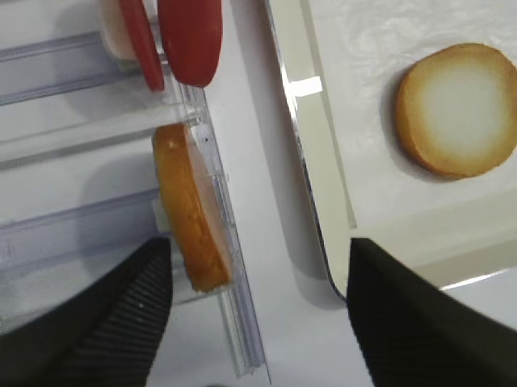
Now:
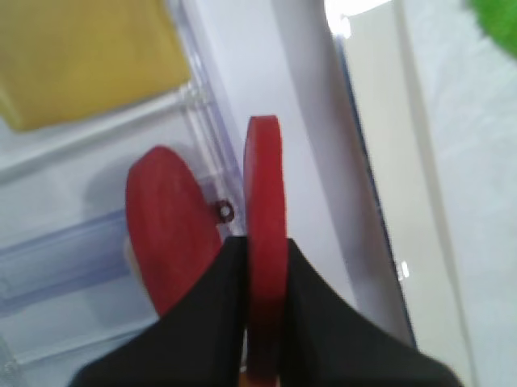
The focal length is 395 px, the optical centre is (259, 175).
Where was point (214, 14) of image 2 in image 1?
out of view
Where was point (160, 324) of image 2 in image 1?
on the gripper
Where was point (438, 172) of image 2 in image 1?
[316, 40]
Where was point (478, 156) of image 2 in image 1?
[341, 31]
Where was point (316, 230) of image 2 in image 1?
[233, 76]
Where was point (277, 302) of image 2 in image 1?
on the gripper
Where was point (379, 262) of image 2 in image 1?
[276, 106]
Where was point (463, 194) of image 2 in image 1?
[332, 57]
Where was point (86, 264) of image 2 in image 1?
[47, 83]
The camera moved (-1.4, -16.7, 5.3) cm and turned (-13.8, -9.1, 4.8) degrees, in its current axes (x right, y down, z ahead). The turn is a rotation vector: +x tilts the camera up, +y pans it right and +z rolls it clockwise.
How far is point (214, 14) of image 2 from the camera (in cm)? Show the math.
Match in image 1: out of view, so can't triangulate
Estimated depth ≈ 18.0 cm
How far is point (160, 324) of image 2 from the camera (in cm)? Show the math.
Match in image 1: it moves with the camera, so can't triangulate
Estimated depth ≈ 7.2 cm
